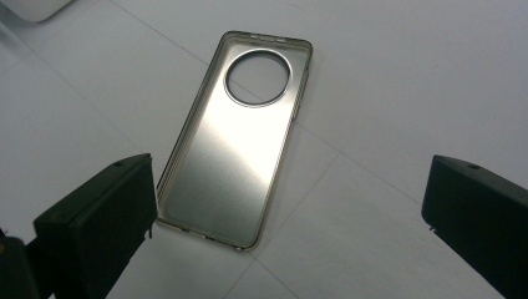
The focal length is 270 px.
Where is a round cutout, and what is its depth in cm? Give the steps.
Position in the image: (259, 71)
Edge pixels: (227, 79), (288, 79)
Span in the image = 288 - 227 = 61 px
Actual span ~ 5.1 cm
Distance = focal length * actual span / span in the image = 270 * 5.1 / 61 = 22.6 cm
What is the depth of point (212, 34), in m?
0.252
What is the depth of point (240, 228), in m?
0.181
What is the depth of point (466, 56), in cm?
20.9
